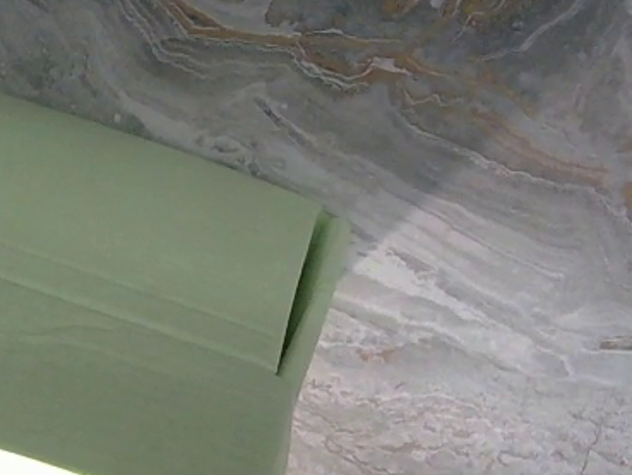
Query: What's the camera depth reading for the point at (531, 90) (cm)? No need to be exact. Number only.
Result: 20
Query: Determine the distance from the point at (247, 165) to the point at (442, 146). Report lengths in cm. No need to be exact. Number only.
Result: 6
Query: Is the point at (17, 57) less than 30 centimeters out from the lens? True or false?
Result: True
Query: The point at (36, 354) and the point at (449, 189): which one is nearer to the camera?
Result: point at (36, 354)
